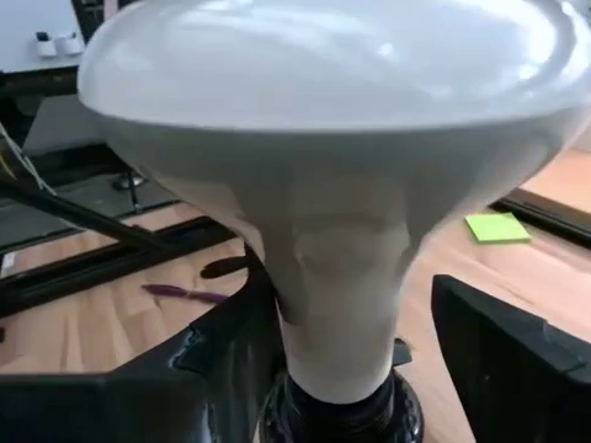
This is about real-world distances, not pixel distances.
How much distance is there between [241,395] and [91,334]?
1.591 feet

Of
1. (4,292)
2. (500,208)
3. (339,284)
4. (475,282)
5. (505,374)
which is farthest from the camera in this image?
(500,208)

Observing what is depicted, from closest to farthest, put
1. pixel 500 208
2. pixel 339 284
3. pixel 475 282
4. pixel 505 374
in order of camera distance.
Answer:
1. pixel 505 374
2. pixel 339 284
3. pixel 475 282
4. pixel 500 208

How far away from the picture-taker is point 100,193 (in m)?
2.845

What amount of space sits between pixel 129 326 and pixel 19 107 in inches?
95.40

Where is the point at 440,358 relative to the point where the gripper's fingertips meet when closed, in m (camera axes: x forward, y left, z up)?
(0.286, -0.130, -0.120)

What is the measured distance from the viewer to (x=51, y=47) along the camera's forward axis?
225.6cm

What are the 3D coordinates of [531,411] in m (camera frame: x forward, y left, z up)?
(0.062, -0.039, -0.031)

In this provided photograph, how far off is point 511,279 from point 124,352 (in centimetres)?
47.2

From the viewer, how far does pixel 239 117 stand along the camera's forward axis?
63 mm

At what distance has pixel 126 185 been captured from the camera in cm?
297.7

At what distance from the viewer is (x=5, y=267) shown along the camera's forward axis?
64.0 cm

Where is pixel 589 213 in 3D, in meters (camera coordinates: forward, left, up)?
(0.651, -0.506, 0.014)

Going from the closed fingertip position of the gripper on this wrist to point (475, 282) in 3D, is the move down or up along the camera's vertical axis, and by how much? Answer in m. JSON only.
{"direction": "down", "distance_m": 0.059}

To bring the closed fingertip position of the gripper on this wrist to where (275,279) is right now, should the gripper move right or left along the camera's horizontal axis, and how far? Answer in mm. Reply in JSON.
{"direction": "left", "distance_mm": 22}

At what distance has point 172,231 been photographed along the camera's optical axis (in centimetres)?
65.4

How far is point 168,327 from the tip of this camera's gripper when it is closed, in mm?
425

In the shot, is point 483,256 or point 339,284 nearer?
point 339,284

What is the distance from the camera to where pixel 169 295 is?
53.6 cm

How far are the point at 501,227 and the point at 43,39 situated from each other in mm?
2549

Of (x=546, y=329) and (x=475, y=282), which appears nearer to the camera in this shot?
(x=546, y=329)

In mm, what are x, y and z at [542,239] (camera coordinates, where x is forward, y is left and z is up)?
(558, -361, -26)

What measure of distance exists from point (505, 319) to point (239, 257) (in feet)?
1.765

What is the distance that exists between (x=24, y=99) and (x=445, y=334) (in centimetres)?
282.8

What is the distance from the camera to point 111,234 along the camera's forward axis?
1.842ft

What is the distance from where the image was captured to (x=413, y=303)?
0.471m

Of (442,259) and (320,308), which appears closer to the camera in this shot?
(320,308)
